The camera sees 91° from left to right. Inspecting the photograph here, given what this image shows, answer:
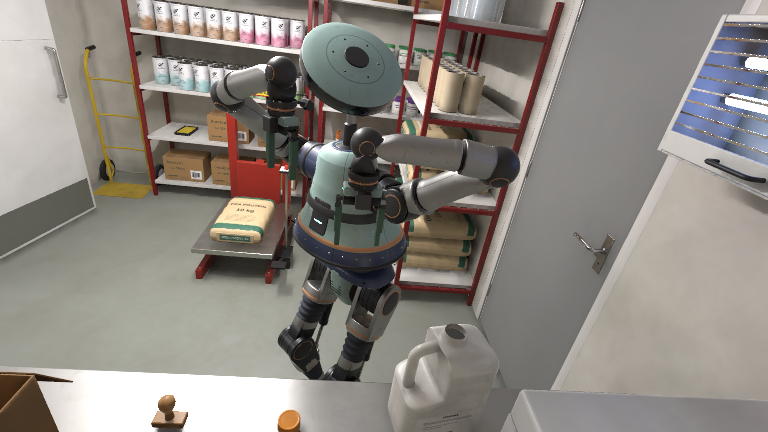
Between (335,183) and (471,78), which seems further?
(471,78)

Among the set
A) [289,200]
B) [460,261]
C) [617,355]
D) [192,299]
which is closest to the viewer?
[617,355]

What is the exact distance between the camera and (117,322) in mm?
2057

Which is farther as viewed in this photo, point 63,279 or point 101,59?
point 101,59

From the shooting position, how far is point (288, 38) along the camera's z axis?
303.5cm

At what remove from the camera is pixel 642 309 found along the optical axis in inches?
45.02

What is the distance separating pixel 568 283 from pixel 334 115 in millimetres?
2639

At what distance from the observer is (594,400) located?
561mm

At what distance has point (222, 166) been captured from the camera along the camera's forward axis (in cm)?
328.4

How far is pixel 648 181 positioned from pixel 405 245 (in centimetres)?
79.2

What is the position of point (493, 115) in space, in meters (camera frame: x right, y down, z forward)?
(0.614, -0.564, 2.110)

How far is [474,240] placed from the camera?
8.667ft

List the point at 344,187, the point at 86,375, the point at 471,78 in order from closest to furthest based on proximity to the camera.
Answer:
the point at 344,187 < the point at 86,375 < the point at 471,78

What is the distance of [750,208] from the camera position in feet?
2.84

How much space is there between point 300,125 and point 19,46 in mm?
1920

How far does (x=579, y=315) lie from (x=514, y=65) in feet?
4.92

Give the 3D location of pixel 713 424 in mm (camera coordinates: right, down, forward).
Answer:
(483, 305, 551)

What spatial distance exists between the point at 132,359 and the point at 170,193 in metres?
1.93

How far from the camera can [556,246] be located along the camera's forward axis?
1658 millimetres

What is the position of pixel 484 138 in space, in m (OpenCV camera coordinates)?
(0.702, -0.541, 2.628)

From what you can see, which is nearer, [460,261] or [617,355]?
[617,355]

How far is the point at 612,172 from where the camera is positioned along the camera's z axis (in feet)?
4.43

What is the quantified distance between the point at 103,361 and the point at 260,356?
0.73m
